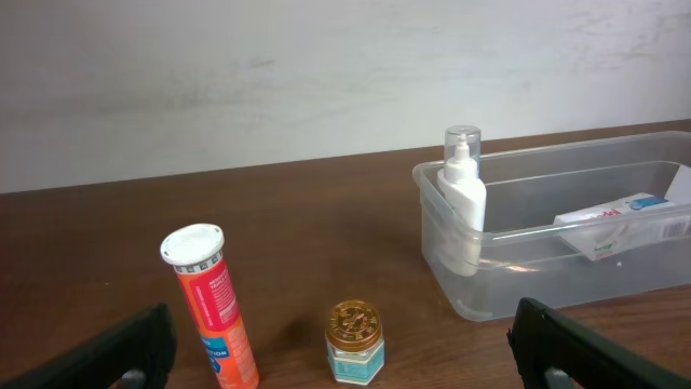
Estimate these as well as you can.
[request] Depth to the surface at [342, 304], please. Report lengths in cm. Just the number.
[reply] 26.0
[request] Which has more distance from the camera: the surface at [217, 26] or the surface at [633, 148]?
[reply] surface at [217, 26]
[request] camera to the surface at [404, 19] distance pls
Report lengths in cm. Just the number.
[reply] 54.1
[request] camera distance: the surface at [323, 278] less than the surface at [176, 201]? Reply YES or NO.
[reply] YES.
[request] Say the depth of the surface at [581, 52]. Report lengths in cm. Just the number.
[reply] 60.2
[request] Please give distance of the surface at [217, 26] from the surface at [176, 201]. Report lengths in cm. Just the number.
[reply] 26.6
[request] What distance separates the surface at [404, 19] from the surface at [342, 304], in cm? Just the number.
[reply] 46.0
